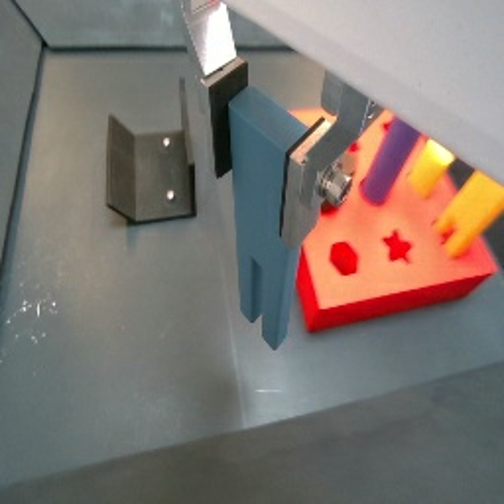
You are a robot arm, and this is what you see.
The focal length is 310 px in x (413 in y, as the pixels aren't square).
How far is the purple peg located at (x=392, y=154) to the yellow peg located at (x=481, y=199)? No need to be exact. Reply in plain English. The distance from the purple peg located at (x=392, y=154) to the yellow peg located at (x=481, y=199) is 10 cm.
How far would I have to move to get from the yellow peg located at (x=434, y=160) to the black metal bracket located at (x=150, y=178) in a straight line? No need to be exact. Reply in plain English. Straight-line distance, the yellow peg located at (x=434, y=160) to the black metal bracket located at (x=150, y=178): 36 cm.
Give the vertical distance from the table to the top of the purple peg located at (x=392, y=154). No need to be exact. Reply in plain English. Measured up from the table, the highest point of the purple peg located at (x=392, y=154) is at 14 cm.
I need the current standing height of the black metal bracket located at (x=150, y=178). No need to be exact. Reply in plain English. In this pose, the height of the black metal bracket located at (x=150, y=178) is 5 cm.
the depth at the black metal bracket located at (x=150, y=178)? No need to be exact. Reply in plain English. Judging by eye, the black metal bracket located at (x=150, y=178) is 42 cm from the camera.
